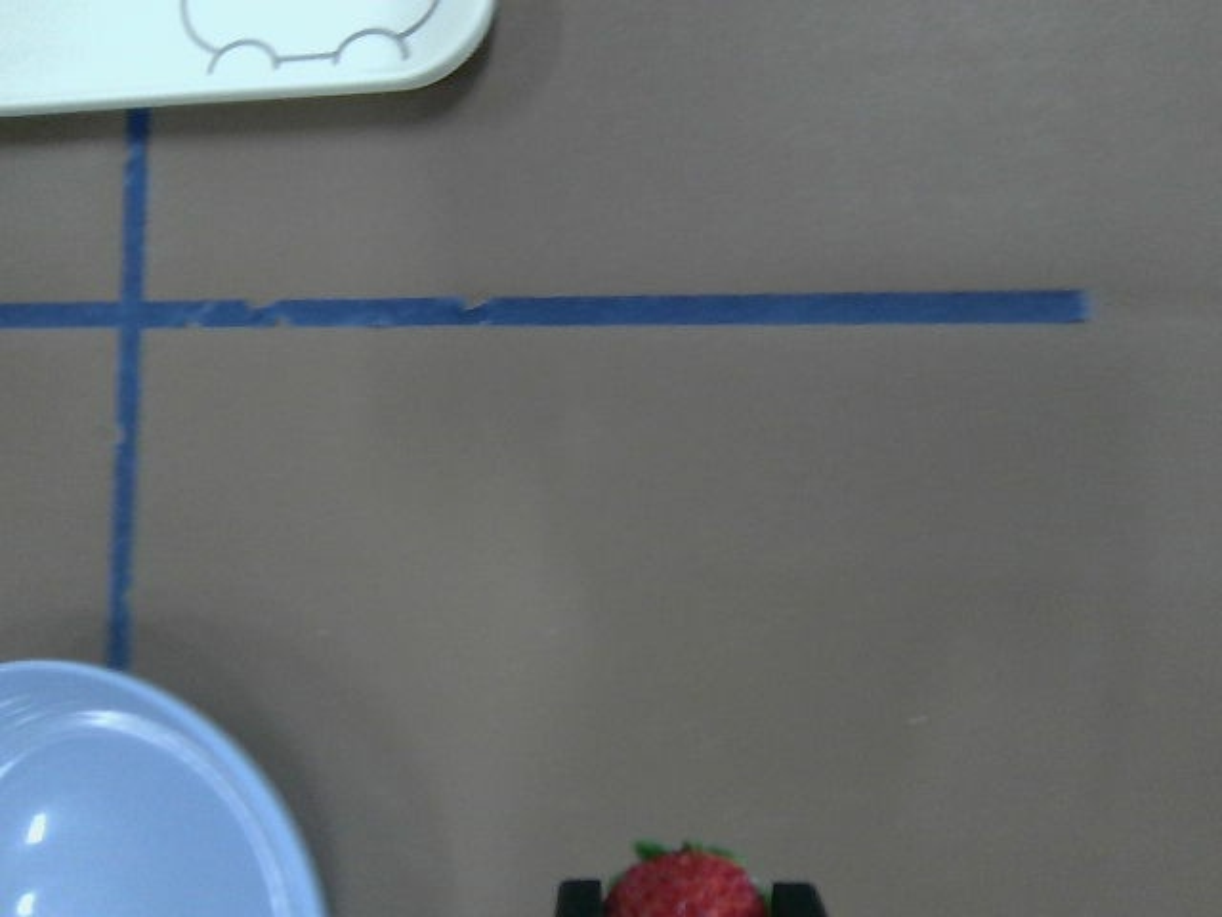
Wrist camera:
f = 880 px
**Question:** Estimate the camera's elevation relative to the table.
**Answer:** 0.286 meters

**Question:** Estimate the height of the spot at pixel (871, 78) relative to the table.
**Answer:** 0.000 meters

